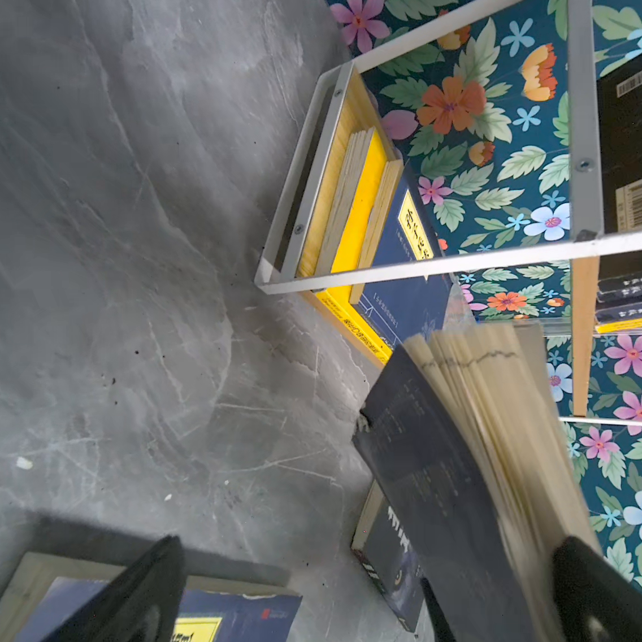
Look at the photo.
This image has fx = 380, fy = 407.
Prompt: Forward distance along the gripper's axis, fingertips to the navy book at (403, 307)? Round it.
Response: Roughly 26 cm.

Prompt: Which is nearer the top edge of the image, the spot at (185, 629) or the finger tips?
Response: The finger tips.

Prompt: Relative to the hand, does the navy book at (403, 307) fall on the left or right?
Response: Right.

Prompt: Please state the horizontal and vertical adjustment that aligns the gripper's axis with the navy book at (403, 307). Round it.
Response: Right by 2 cm, down by 4 cm.

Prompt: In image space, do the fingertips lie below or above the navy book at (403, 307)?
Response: Below.

